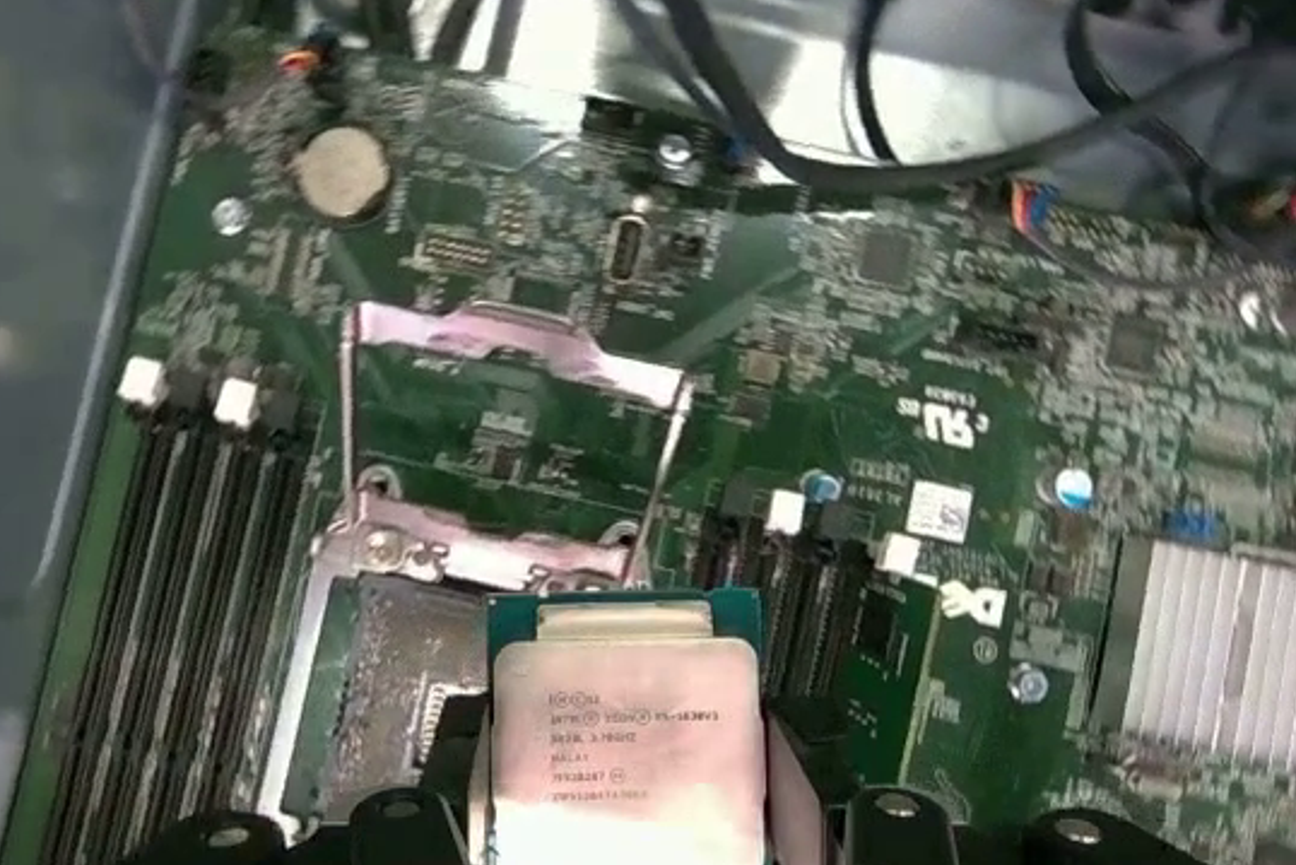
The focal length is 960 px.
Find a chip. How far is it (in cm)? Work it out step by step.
Position in the image: (885, 263)
Edges: (881, 285), (894, 229)
Span in pixels = √((894 − 881)² + (285 − 229)²) = 57 px
Real span ≈ 1.3 cm
Depth = focal length × real span ÷ span in pixels = 960 × 1.3 ÷ 57 = 21.9 cm
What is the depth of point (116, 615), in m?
0.207
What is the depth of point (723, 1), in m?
0.232
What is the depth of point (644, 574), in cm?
20.7
